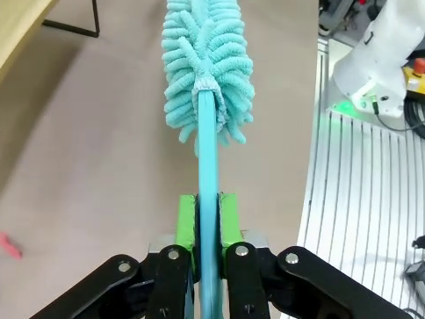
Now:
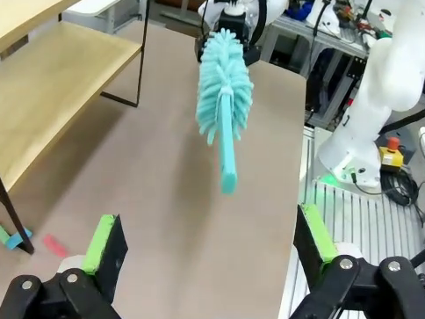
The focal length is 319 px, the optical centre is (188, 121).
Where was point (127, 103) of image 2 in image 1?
[84, 32]
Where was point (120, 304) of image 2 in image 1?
hidden
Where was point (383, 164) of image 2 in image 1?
[408, 91]
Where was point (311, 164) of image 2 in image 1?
[325, 87]
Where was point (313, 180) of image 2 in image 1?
[327, 108]
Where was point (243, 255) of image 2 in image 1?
hidden
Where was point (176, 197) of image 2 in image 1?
[152, 163]
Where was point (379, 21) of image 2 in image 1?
out of view
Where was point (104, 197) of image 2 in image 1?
[60, 173]
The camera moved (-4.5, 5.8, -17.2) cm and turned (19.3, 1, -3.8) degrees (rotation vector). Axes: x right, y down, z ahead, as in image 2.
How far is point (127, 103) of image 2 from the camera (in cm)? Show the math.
Same point in image 1: (84, 32)
Lens distortion: too large to triangulate
Depth by eye ≈ 72.4 cm
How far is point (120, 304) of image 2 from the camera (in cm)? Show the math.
Same point in image 1: hidden, so can't triangulate
Depth by eye ≈ 40.4 cm
